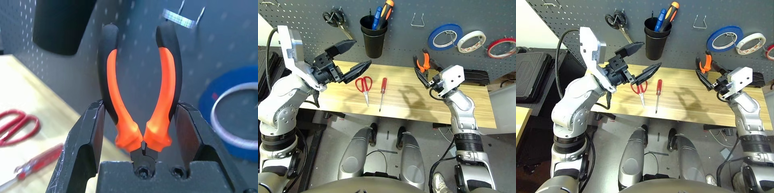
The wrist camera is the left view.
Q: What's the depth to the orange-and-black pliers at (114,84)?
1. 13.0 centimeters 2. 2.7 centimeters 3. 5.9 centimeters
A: 1
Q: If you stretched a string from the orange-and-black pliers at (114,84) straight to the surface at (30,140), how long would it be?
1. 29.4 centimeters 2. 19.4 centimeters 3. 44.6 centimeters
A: 1
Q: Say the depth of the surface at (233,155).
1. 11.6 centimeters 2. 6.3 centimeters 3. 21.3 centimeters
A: 3
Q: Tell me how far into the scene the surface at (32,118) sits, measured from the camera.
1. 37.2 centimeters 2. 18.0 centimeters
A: 1
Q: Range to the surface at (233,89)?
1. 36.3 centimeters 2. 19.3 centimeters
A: 2
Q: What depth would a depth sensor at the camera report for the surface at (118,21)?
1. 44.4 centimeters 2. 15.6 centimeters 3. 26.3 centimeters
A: 3
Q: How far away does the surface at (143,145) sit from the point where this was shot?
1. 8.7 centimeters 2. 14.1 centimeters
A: 2
